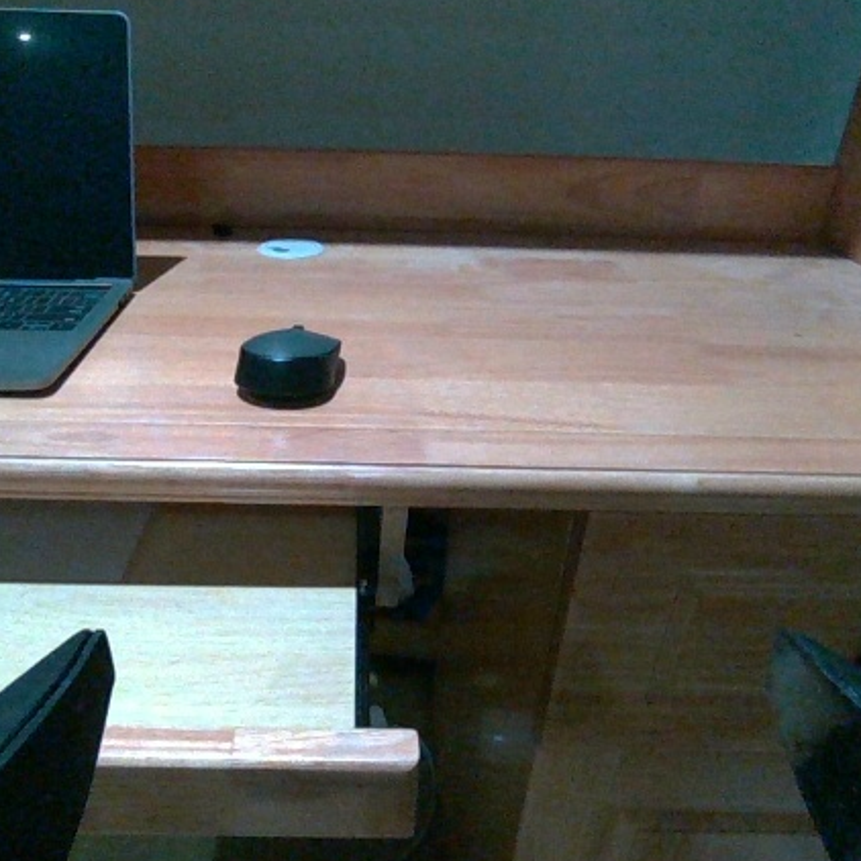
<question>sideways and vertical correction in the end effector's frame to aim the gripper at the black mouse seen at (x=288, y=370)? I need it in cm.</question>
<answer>4.8 centimeters left, 11.2 centimeters down</answer>
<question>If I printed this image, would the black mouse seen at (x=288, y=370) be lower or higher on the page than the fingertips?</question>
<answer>higher</answer>
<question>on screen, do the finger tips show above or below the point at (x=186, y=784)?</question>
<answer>above</answer>
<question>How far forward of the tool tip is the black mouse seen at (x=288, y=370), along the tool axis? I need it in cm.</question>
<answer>35.6 centimeters</answer>
